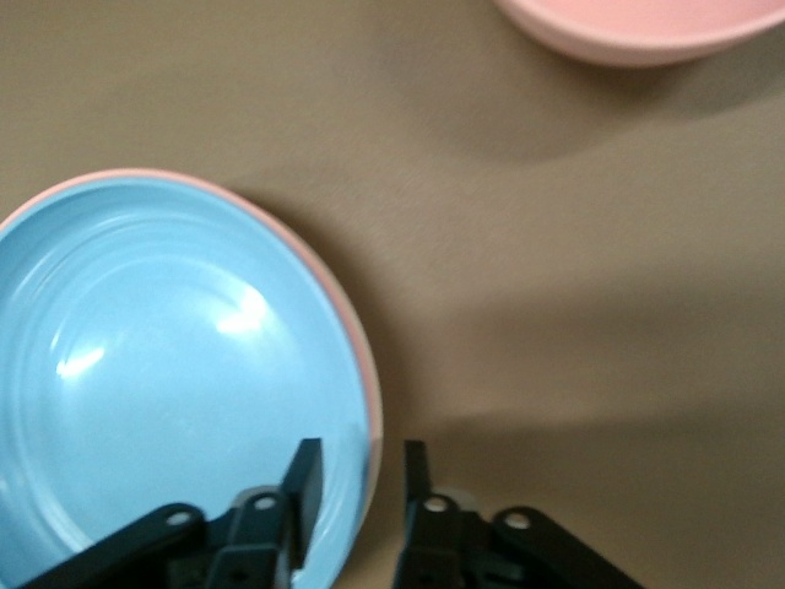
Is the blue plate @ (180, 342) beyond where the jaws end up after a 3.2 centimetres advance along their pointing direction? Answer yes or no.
yes

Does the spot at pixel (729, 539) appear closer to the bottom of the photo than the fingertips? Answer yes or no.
yes

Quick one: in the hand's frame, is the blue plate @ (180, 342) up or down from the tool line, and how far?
up by 3.3 centimetres

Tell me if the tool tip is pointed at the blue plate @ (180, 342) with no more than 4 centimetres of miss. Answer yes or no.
no

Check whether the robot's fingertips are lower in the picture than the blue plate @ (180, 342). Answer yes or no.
yes

